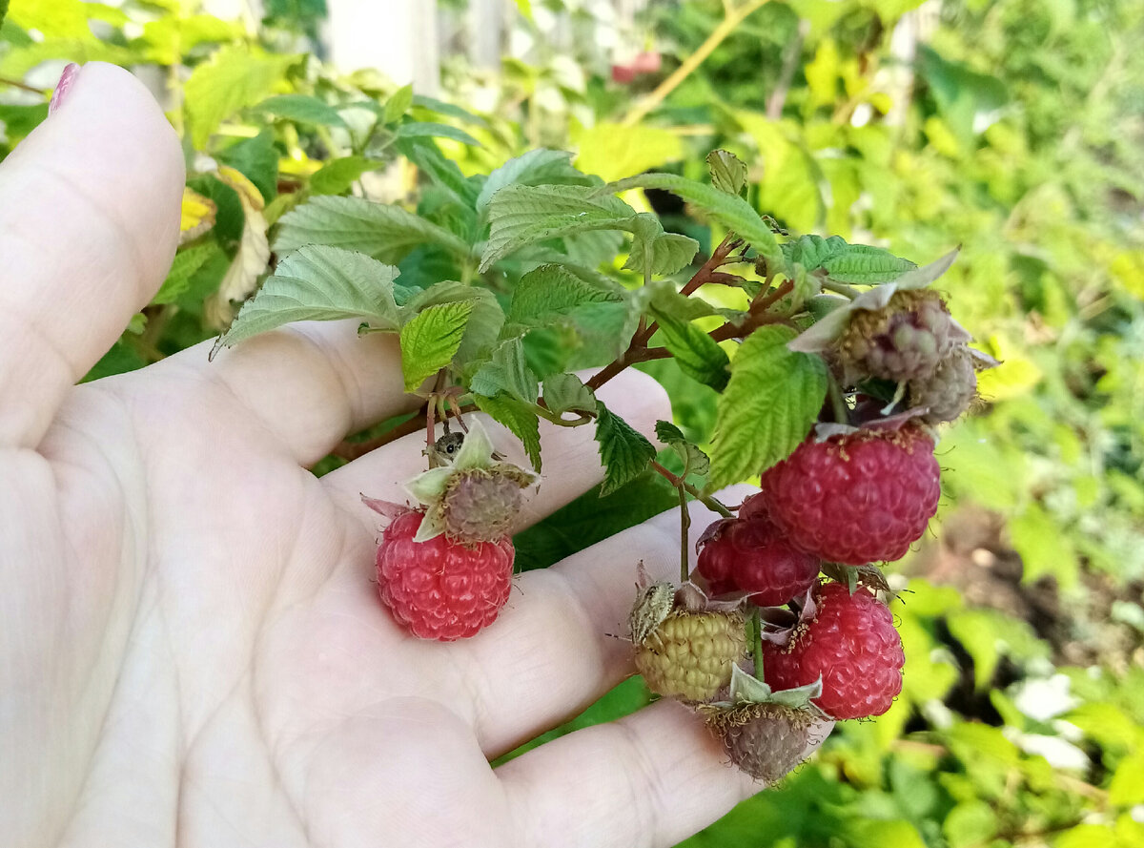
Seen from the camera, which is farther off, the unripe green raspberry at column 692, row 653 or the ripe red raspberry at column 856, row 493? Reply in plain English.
As for the unripe green raspberry at column 692, row 653 and the ripe red raspberry at column 856, row 493, the farther away is the unripe green raspberry.
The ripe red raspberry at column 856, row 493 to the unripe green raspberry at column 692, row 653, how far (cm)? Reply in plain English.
From the ripe red raspberry at column 856, row 493 to the unripe green raspberry at column 692, row 653 it is 3.7 cm.
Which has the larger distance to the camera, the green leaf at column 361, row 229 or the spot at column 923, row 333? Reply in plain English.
Of the pair the green leaf at column 361, row 229 and the spot at column 923, row 333, the one farther out is the green leaf at column 361, row 229.
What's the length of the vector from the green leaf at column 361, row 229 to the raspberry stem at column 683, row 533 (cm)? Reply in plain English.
A string stretched from the green leaf at column 361, row 229 to the raspberry stem at column 683, row 533 would measure 7.3 cm.
